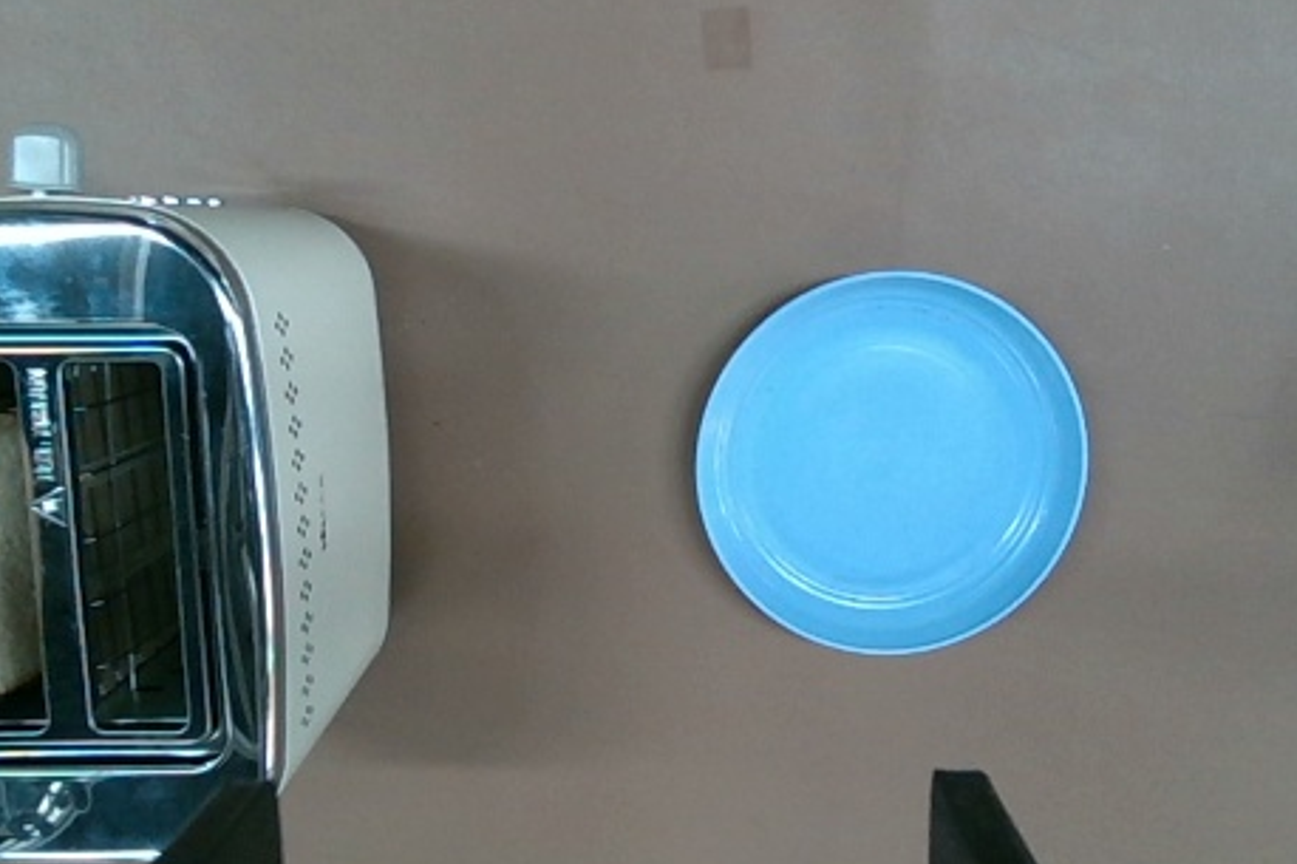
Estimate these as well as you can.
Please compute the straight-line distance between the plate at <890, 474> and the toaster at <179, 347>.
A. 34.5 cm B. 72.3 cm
A.
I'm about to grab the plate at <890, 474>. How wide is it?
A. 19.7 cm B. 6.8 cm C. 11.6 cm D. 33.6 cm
A.
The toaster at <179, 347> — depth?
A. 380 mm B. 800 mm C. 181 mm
A.
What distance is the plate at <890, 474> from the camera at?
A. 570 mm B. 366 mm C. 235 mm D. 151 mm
A.
